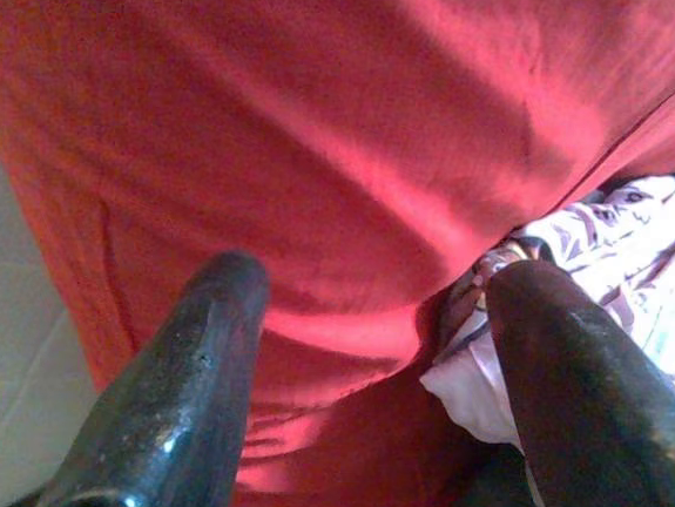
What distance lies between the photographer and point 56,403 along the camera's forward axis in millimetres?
430

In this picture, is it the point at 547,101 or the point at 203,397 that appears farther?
the point at 547,101

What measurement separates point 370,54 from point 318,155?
0.107 ft

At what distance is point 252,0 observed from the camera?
104mm

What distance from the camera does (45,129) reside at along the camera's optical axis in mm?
134

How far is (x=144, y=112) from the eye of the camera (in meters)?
0.12

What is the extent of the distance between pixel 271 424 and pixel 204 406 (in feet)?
1.02

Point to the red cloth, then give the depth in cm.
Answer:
(351, 175), 15.2 cm

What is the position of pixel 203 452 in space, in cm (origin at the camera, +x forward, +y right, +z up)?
(6.0, -1.7, -2.5)

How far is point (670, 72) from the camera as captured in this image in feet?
0.66

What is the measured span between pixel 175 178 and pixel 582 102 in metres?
0.15

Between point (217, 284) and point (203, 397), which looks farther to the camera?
point (217, 284)

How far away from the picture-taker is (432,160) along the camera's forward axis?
165 millimetres

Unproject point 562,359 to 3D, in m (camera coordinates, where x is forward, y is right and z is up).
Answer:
(0.070, 0.033, -0.016)

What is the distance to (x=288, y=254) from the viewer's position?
177 mm

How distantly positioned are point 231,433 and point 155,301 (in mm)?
130

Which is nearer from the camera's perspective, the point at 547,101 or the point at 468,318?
the point at 547,101

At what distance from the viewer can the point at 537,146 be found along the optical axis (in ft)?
0.64

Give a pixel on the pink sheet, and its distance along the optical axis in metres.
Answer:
(623,222), 0.428 metres
